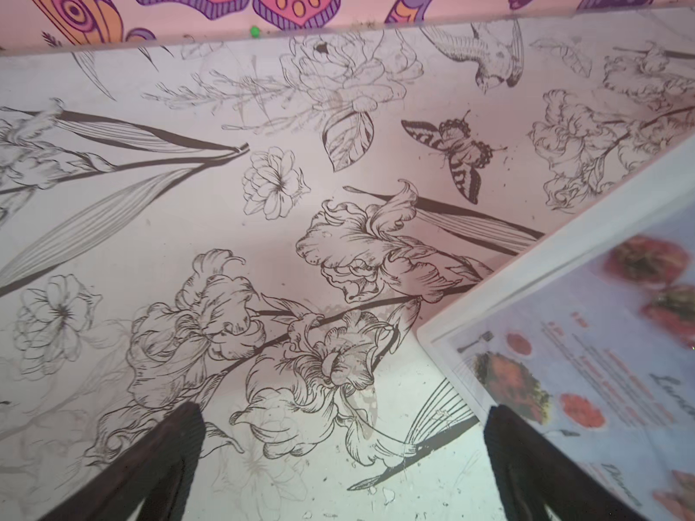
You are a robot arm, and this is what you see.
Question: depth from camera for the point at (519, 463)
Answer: Close to 7.9 centimetres.

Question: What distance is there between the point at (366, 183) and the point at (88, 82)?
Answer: Looks like 27.8 centimetres.

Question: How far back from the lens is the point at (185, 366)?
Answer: Roughly 19.3 centimetres.

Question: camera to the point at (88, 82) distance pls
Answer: Depth: 27.1 centimetres.

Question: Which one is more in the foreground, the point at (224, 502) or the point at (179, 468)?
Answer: The point at (179, 468) is in front.

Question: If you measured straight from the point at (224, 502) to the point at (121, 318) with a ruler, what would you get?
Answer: Looks like 13.0 centimetres.

